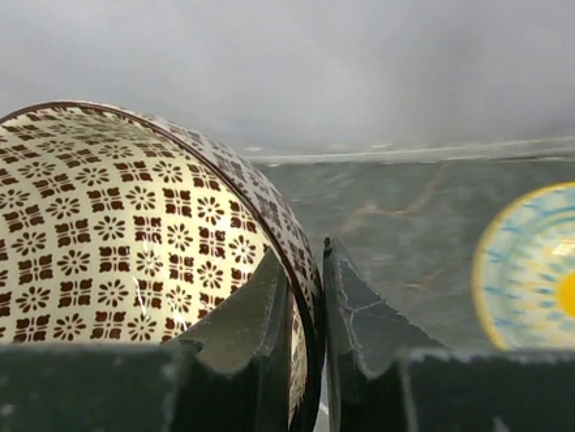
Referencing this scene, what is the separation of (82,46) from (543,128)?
35.3cm

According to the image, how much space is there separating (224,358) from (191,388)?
29 mm

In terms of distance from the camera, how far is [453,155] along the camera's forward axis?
434 millimetres

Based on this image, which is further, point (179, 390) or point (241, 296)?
point (241, 296)

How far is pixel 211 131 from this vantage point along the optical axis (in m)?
0.460

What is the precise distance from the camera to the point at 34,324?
0.531 ft

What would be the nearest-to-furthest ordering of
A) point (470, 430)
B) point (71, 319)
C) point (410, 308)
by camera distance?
1. point (470, 430)
2. point (71, 319)
3. point (410, 308)

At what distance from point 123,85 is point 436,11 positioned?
0.816ft

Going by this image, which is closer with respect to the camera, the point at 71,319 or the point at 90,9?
the point at 71,319

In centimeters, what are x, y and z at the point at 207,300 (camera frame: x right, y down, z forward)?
(-2.6, 2.8, 17.3)

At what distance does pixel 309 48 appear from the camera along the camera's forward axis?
1.068ft

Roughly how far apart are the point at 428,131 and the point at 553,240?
135 millimetres

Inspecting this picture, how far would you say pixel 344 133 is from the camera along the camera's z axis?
42.8 cm

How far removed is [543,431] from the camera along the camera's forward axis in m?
0.031

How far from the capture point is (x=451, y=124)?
39.8cm

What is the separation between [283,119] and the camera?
1.380ft

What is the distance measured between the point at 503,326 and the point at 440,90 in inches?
6.55

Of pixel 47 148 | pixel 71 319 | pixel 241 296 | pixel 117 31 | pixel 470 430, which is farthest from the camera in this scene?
pixel 117 31

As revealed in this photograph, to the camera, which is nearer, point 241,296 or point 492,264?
point 241,296

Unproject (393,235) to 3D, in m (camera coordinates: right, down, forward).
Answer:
(0.091, 0.017, 0.436)

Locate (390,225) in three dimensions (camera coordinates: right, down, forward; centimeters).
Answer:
(9.0, 0.8, 44.0)

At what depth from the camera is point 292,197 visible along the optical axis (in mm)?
480

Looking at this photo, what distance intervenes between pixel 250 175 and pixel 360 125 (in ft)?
1.022
